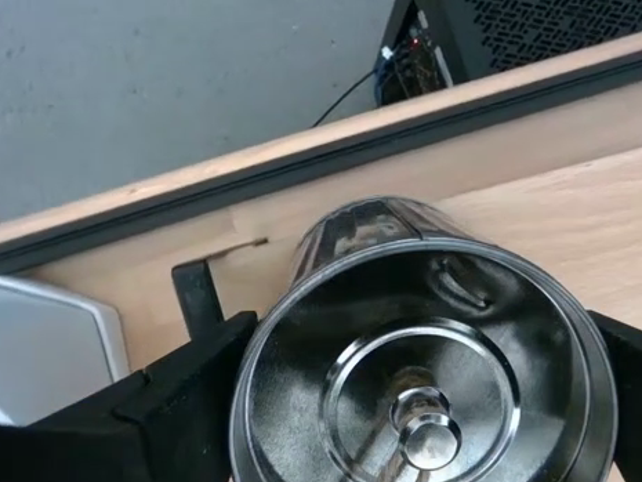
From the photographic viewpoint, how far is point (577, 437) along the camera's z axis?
0.285ft

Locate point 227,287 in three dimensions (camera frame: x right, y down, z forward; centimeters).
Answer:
(-3.5, 1.8, 17.5)

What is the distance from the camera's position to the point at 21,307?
261 millimetres

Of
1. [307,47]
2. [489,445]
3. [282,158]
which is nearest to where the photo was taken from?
[489,445]

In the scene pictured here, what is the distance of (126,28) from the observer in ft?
3.734

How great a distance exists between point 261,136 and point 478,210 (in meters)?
1.027

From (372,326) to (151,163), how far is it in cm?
117.3

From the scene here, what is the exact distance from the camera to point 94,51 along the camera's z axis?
45.06 inches

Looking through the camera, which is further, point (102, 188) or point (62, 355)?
point (102, 188)

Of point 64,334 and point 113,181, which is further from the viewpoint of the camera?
point 113,181

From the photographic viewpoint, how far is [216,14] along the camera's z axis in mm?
1129

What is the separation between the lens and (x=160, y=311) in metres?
0.326

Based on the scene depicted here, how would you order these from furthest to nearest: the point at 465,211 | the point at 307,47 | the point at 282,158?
1. the point at 307,47
2. the point at 282,158
3. the point at 465,211

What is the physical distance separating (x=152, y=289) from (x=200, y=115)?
0.909 metres

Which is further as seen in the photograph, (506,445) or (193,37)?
(193,37)

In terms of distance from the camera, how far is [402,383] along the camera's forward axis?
3.35 inches

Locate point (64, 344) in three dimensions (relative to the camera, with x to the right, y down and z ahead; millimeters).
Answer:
(-147, 60, 273)

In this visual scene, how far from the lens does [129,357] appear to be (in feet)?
1.079

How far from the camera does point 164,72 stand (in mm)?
1143

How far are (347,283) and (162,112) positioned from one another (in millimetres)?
1177

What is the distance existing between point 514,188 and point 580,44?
1.839ft

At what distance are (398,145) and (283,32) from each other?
3.091 feet

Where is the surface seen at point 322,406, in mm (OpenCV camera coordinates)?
(0, 33, 90)
